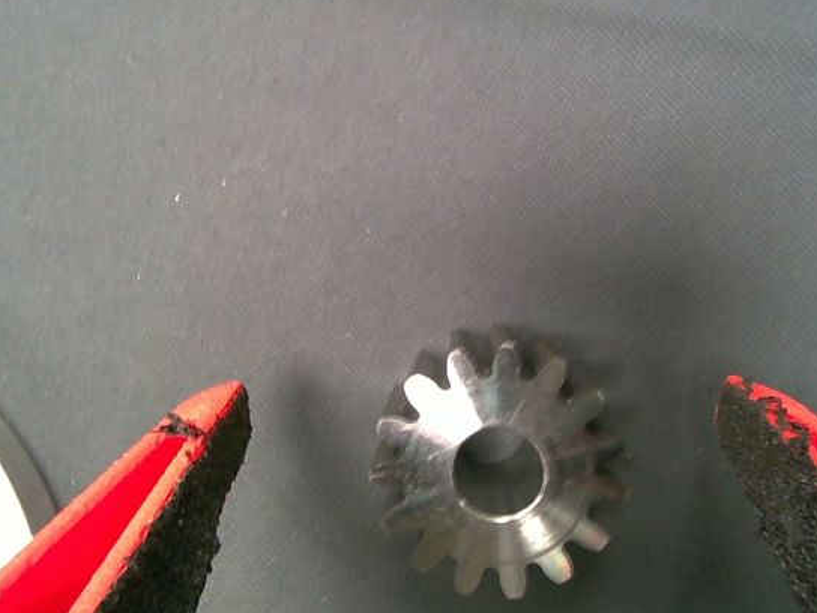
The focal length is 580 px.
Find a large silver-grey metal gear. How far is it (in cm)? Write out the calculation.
Pixel: (505, 511)
Edge pixels: (390, 497), (611, 441)
Size in the image = √((611 - 390)² + (497 - 441)²) = 228 px
Real size ≈ 4.0 cm
Distance from the camera = focal length · real size / size in the image = 580 · 4.0 / 228 = 10.2 cm
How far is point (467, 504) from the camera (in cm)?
9.7
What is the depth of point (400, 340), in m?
0.119
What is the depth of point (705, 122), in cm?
11.7
